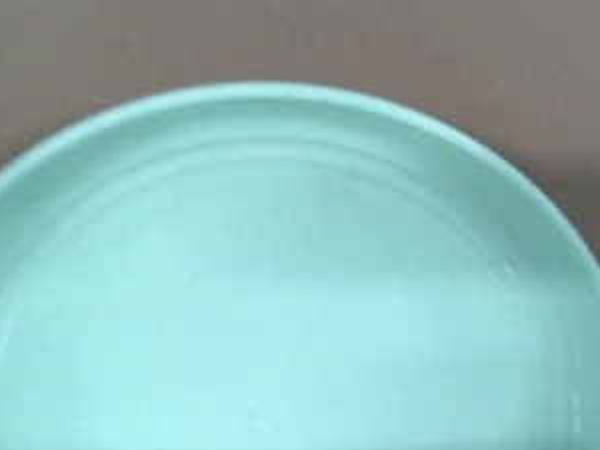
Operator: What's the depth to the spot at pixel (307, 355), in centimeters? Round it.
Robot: about 22 cm
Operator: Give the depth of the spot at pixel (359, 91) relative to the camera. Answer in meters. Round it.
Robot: about 0.20 m
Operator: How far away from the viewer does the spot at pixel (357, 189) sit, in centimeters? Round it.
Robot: about 20 cm
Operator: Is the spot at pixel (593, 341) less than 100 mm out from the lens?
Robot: no
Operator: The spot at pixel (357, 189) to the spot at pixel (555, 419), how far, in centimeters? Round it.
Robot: about 9 cm
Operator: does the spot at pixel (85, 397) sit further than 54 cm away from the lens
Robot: no
